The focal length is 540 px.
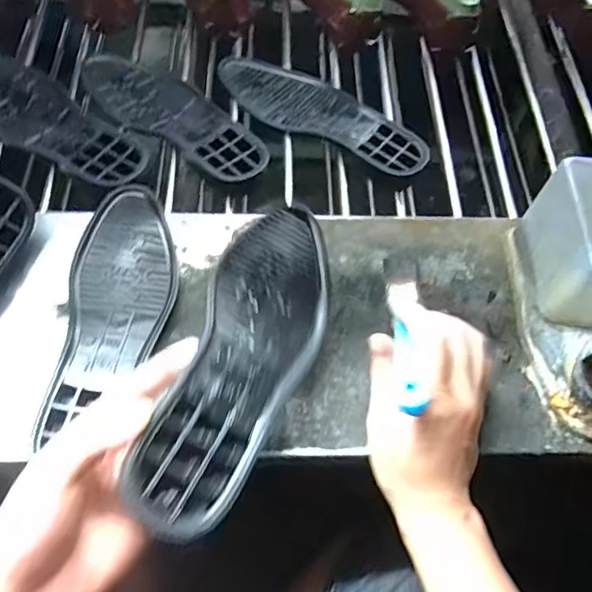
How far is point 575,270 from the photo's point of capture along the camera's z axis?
1.329 ft

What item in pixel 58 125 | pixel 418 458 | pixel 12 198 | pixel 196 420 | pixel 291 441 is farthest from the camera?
pixel 58 125

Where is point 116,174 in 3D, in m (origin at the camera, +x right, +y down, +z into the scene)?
(-0.188, -0.127, 0.561)

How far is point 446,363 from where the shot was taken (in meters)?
0.369

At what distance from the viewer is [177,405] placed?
1.097 feet

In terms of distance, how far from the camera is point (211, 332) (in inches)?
14.51

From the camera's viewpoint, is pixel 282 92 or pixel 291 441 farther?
pixel 282 92

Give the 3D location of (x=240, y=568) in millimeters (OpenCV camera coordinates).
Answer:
(-71, 346, 681)

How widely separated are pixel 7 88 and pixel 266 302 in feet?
1.532

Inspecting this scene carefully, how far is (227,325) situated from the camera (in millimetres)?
382

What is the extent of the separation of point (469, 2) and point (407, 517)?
0.631 meters

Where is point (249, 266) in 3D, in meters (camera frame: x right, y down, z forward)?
(-0.036, -0.023, 0.421)

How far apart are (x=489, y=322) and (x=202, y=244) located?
0.275m

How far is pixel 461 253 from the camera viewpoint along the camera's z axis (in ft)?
1.715

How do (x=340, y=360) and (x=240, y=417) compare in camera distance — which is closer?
(x=240, y=417)

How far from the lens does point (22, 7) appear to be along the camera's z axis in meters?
0.816

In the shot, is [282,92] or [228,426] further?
[282,92]

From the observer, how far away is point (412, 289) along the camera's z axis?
421mm

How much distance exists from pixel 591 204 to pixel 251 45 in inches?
29.41

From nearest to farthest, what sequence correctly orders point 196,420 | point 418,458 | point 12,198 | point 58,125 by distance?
1. point 196,420
2. point 418,458
3. point 12,198
4. point 58,125

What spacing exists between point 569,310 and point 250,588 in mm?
507

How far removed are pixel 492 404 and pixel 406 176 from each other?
0.912 ft

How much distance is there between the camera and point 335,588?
57.3cm
